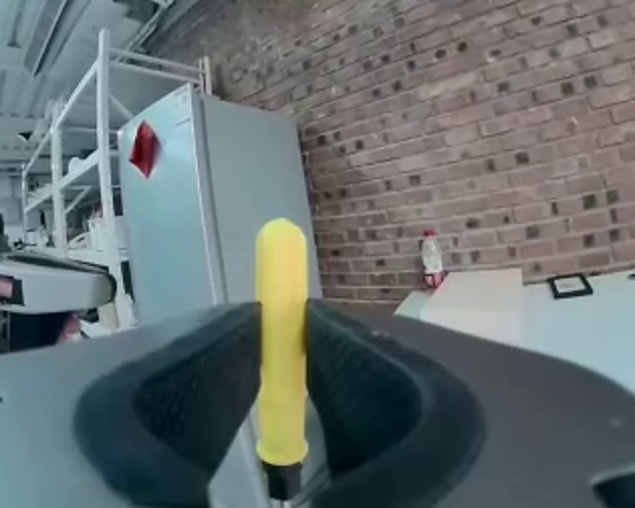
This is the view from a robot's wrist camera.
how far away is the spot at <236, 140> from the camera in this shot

932 mm

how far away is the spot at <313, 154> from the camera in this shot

1306 mm

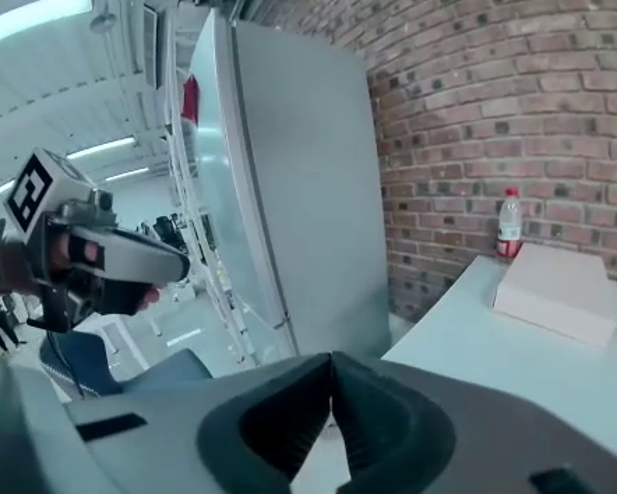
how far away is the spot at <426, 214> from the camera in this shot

747 mm

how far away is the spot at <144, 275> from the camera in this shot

165 mm

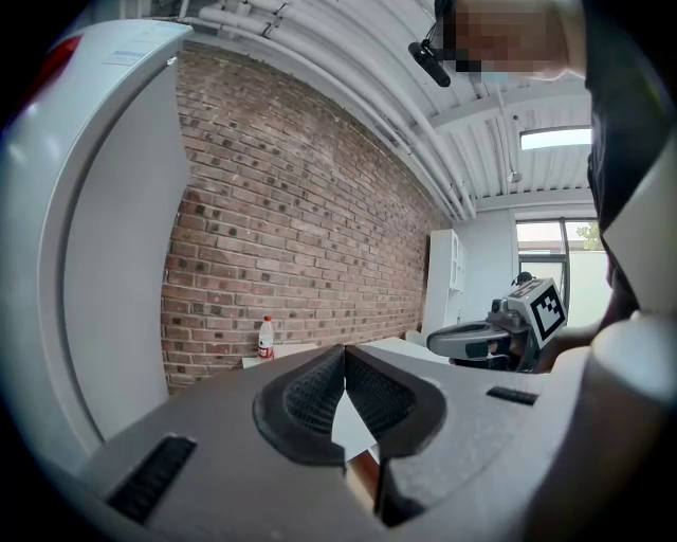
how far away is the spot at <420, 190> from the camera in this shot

1913 mm

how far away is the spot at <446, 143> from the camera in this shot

1536 mm

